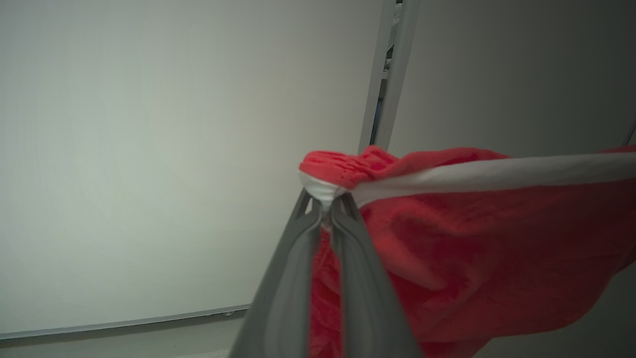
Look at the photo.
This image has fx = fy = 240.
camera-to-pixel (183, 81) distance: 18.3 inches
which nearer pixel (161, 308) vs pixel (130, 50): pixel (130, 50)
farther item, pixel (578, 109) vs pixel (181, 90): pixel (578, 109)
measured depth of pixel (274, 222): 25.2 inches
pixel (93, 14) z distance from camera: 15.3 inches
